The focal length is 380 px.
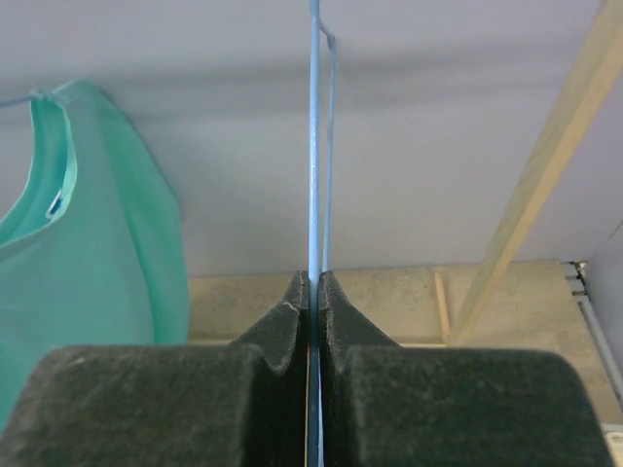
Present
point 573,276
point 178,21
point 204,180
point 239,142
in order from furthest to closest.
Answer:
point 573,276 → point 204,180 → point 239,142 → point 178,21

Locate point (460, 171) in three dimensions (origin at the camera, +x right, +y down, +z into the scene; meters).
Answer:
(0.189, -0.089, 0.505)

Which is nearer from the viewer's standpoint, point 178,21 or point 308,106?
point 178,21

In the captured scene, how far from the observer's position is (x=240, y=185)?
20.99 inches

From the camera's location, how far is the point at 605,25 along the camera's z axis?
0.604 feet

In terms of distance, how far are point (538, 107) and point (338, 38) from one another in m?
0.241

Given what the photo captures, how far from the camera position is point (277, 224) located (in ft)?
1.971

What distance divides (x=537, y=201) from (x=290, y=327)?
253 mm

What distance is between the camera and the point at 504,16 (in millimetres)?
350

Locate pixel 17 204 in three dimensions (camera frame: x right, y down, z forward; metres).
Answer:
(-0.236, -0.027, 0.296)

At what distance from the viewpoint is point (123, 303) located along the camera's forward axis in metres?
0.374

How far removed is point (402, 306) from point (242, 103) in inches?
16.27

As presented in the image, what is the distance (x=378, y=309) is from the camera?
2.130 ft

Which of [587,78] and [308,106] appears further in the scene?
[308,106]

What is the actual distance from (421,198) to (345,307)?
47.2 cm

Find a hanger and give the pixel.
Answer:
(313, 146)

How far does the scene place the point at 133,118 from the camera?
446 millimetres

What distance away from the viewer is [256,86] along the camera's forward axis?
1.344 feet
